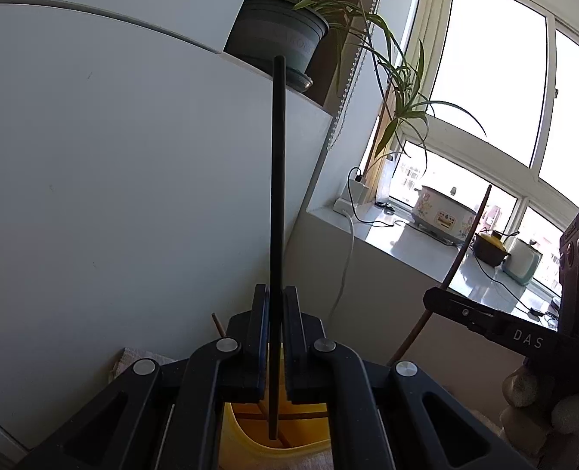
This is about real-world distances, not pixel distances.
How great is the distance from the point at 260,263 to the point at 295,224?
116mm

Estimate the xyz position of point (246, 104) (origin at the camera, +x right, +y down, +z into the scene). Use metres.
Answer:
(-0.047, -0.147, 0.271)

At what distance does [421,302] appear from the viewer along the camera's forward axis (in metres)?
0.46

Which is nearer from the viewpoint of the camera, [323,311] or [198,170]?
[198,170]

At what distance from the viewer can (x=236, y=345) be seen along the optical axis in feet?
0.26

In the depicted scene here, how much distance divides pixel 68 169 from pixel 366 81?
0.57 meters

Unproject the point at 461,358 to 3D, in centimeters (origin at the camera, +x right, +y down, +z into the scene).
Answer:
(36.5, 26.1, 42.7)

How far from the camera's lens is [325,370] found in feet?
0.24

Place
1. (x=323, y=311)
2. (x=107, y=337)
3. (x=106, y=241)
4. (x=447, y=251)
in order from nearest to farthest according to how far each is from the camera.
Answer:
(x=106, y=241)
(x=107, y=337)
(x=323, y=311)
(x=447, y=251)

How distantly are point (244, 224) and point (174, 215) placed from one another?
14.1cm

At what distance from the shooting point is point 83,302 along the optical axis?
0.647 ft

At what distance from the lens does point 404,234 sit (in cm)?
69.4

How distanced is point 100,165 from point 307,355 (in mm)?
198

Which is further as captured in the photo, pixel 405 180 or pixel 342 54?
pixel 405 180

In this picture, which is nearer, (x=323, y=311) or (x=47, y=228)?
(x=47, y=228)

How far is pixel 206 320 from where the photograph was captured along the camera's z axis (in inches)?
17.04

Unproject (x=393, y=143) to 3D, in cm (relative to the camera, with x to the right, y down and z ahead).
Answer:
(47.4, -40.9, 108.5)

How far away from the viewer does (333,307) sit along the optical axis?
54.4cm

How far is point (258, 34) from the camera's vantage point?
0.28 metres

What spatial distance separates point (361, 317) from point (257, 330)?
484 millimetres

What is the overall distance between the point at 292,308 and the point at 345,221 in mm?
496

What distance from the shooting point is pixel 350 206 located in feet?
2.04

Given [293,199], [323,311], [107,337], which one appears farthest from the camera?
[323,311]
